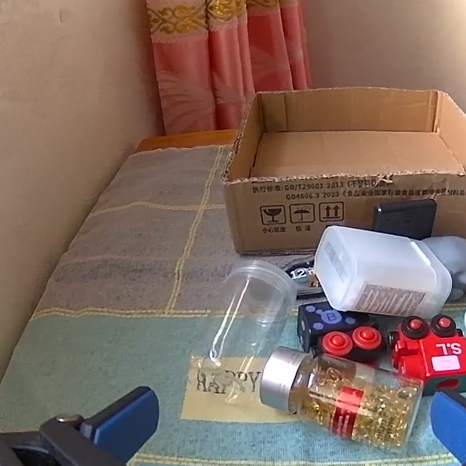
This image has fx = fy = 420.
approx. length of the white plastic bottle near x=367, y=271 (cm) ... 10.1
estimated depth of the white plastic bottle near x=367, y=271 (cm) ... 26.3
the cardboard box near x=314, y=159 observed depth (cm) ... 47.1
